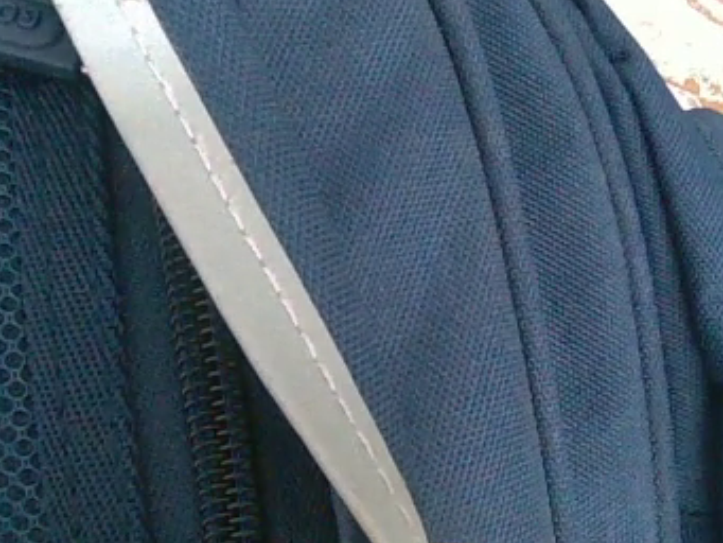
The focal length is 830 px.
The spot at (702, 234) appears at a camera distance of 5.2 in.
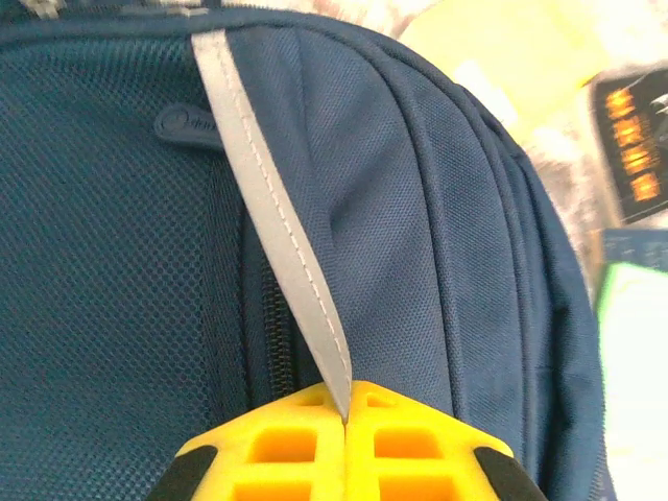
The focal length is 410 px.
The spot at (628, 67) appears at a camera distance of 18.2 in.
